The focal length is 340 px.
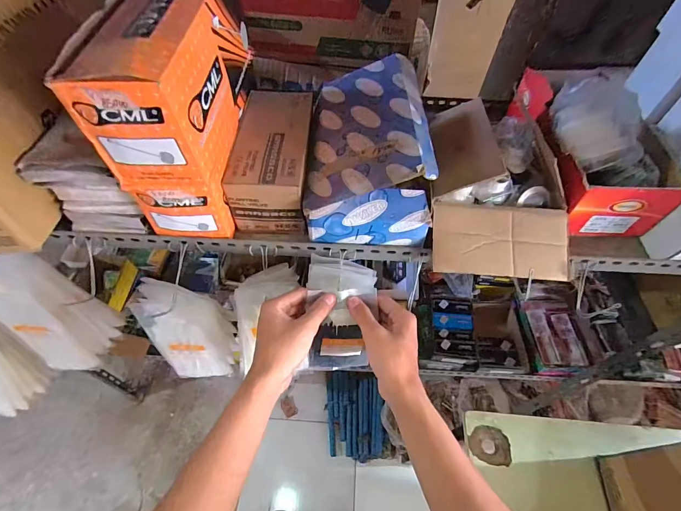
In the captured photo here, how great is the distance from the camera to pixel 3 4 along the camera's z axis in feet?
1.615

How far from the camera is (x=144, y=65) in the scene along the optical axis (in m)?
0.334

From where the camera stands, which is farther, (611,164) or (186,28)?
(611,164)

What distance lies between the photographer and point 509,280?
3.482 ft

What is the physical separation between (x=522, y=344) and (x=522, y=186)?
2.023ft

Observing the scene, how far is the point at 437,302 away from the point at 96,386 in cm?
137.1

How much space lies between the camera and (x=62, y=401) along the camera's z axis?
134.0cm

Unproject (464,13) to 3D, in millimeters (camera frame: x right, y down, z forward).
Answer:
(401, -779, 1114)

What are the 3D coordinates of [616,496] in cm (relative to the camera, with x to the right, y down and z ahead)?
(47.3, 41.3, 58.1)

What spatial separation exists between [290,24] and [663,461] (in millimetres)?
1029

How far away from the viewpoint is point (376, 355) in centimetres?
40.7

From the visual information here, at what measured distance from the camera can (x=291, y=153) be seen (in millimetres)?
516

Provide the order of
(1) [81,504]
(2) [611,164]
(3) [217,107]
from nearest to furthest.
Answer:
(3) [217,107] < (2) [611,164] < (1) [81,504]

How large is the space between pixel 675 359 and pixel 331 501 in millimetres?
1137

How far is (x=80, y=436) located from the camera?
1295 mm

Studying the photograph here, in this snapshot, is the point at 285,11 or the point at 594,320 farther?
the point at 594,320

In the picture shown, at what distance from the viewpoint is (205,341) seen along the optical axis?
1.921ft

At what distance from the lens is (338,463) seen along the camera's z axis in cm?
126.6

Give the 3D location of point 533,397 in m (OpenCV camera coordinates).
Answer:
(0.705, 0.519, 1.243)

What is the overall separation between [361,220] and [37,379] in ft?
2.701

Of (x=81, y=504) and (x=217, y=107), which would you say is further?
(x=81, y=504)

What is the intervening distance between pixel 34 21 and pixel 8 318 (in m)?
0.482

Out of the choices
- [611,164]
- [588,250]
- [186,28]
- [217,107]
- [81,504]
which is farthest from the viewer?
[81,504]
